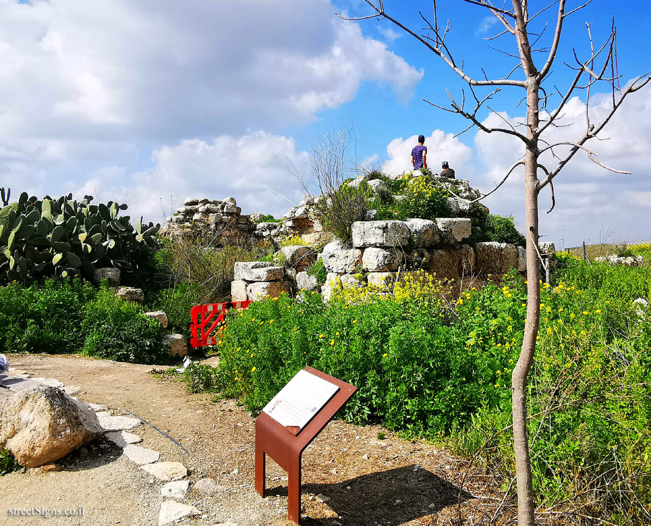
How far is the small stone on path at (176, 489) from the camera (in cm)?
336.9
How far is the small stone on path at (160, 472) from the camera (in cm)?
362.5
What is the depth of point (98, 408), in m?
4.89
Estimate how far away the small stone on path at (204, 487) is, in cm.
343.8
